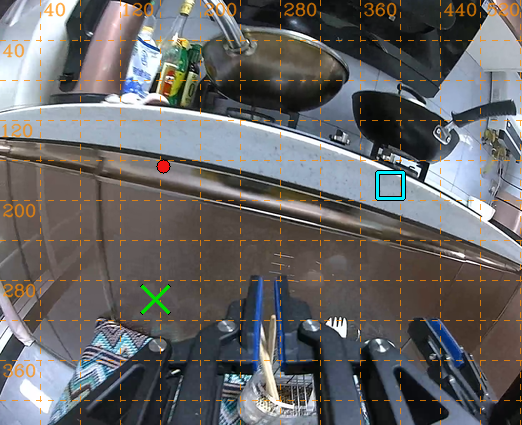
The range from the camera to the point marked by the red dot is twenty centimetres.
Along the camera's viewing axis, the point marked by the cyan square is twenty-one centimetres out.
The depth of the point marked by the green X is twenty-seven centimetres.
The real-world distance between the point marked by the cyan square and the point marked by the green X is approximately thirty-three centimetres.
